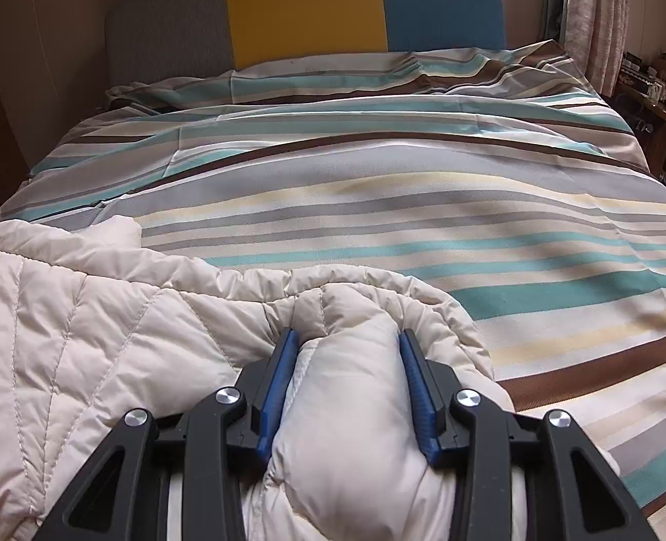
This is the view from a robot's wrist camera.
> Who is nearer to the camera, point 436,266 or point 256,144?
point 436,266
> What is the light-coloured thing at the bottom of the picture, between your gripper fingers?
A white quilted, padded item
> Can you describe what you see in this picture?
Two black gripper jaws with blue pads are at a white quilted item on a bed with a striped cover, with grey, yellow and blue panels behind it.
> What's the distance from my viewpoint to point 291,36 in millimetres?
585 mm
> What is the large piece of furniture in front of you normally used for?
It is normally used for sleeping or resting on.
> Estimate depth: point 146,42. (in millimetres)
542 mm
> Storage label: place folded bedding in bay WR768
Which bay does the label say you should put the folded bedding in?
Bay WR768
